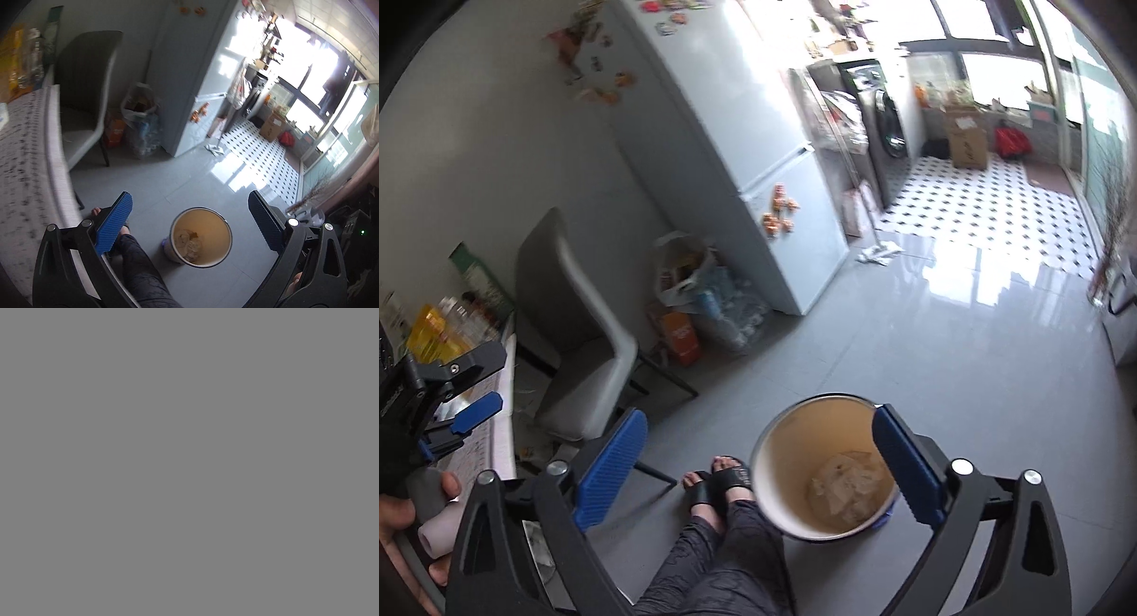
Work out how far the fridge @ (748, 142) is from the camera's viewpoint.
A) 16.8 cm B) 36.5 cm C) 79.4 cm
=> C
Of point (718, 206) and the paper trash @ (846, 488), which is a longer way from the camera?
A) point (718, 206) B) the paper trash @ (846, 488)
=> A
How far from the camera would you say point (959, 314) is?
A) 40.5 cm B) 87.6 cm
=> B
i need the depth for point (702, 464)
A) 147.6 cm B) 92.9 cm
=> B
